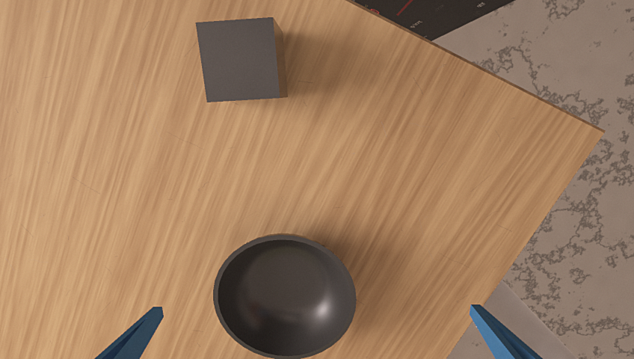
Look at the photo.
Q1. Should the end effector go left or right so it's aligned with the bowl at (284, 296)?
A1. Should be left.

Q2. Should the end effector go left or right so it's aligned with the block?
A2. Should be left.

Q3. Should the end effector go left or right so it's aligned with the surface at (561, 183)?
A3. Should be right.

